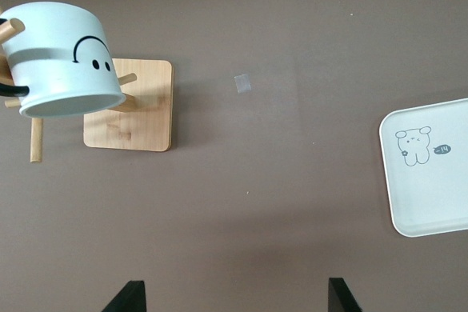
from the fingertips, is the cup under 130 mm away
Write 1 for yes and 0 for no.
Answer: 0
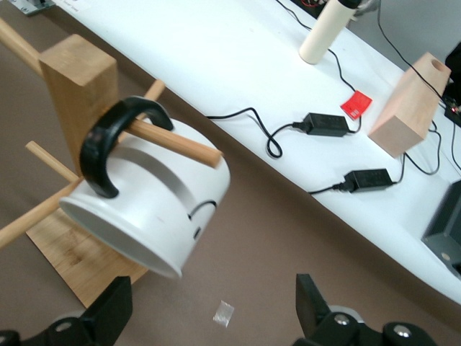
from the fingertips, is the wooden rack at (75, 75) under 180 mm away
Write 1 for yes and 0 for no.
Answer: 1
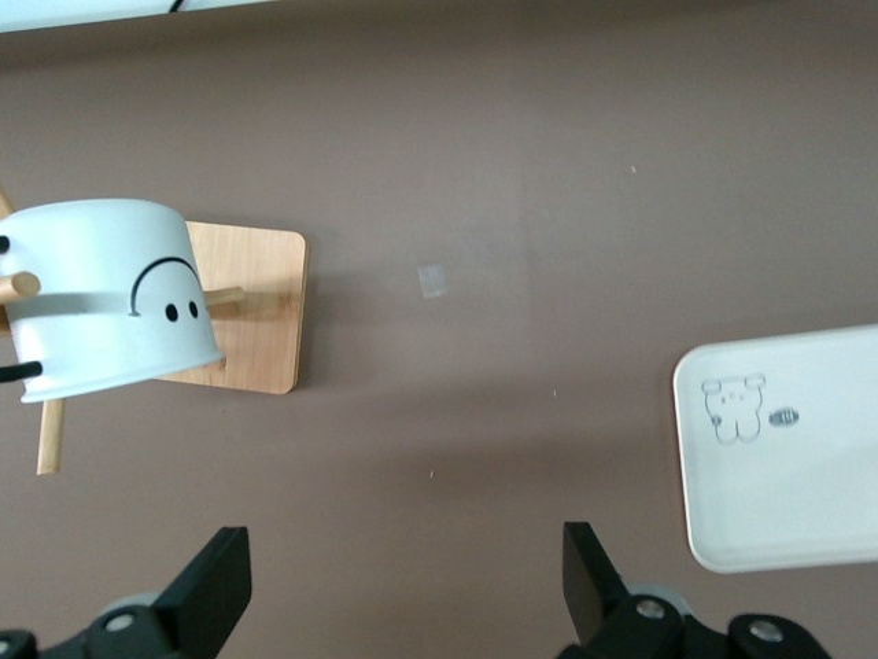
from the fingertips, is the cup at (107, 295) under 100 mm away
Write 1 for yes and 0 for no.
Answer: 0
